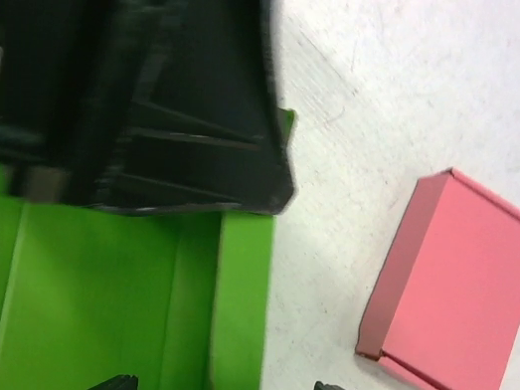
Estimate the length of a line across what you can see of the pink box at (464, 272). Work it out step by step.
Actual span: about 12.3 cm
Edges: (419, 387), (495, 195)
Span in the image = sqrt((495 - 419)^2 + (387 - 195)^2) = 206 px
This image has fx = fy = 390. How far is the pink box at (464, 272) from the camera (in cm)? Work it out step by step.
Distance = focal length * actual span / span in the image = 390 * 12.3 / 206 = 23.3 cm
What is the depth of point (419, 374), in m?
0.211
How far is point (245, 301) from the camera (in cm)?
12.9
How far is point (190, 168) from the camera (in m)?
0.103
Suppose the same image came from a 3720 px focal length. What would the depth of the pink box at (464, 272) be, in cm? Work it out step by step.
Distance = focal length * actual span / span in the image = 3720 * 12.3 / 206 = 222.1 cm
